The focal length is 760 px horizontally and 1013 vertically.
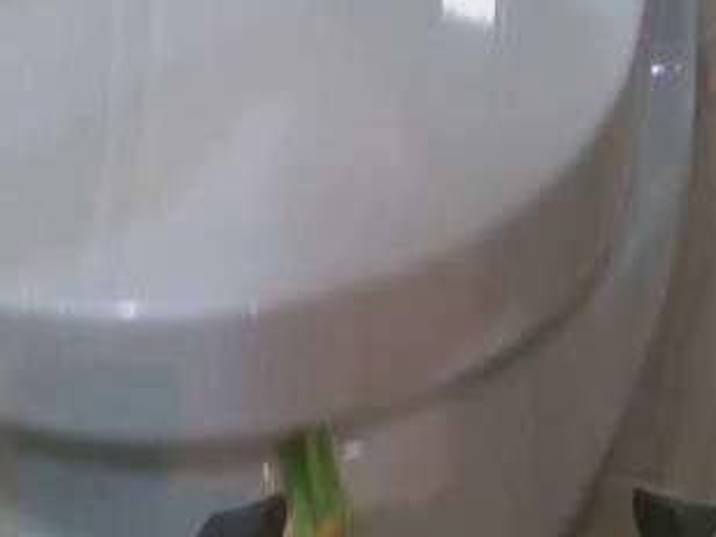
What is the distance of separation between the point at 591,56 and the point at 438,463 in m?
0.180

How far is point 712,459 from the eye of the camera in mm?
928

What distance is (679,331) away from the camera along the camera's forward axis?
904 millimetres

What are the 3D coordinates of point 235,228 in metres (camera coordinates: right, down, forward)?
(-0.043, -0.011, 0.279)

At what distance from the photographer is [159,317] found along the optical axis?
9.81 inches

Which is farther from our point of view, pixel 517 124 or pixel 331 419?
pixel 517 124

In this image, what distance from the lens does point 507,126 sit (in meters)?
0.333

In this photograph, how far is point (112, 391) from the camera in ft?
0.834

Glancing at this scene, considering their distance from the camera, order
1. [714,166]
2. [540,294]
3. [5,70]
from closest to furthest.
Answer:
[540,294] < [5,70] < [714,166]

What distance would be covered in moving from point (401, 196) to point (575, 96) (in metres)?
0.110

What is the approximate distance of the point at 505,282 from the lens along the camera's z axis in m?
0.296

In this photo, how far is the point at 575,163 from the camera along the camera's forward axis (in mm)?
317

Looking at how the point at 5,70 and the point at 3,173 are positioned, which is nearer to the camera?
the point at 3,173

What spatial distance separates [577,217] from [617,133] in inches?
1.92

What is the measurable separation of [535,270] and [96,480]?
0.582ft

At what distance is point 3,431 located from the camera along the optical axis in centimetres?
27.8

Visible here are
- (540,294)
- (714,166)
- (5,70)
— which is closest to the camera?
(540,294)

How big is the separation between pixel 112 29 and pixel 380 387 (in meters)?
0.235

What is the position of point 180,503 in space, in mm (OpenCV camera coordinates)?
(-62, 62, 270)

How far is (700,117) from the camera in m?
0.836

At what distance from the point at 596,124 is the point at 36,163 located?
239mm

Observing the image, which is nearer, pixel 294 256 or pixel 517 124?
pixel 294 256

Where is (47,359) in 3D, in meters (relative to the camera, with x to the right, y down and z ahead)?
(-0.100, 0.022, 0.255)
